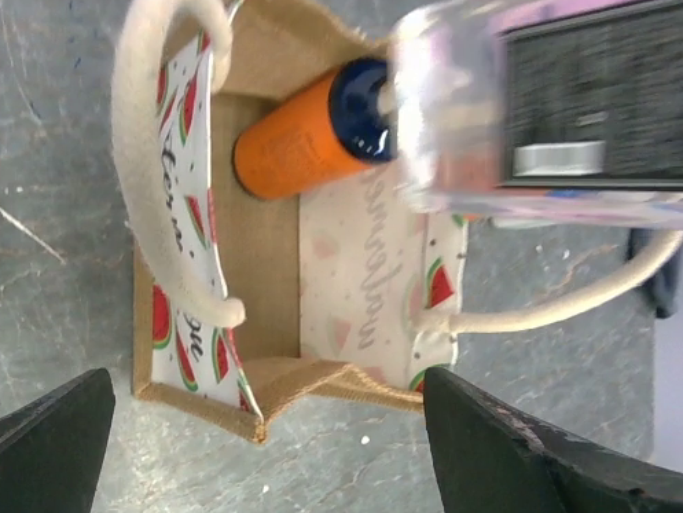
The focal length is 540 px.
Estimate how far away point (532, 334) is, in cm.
55.7
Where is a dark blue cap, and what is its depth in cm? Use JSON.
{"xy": [353, 109], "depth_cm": 27.1}
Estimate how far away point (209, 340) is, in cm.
27.5
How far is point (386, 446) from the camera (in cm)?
46.2
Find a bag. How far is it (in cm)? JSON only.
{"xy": [355, 381], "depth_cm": 25.9}
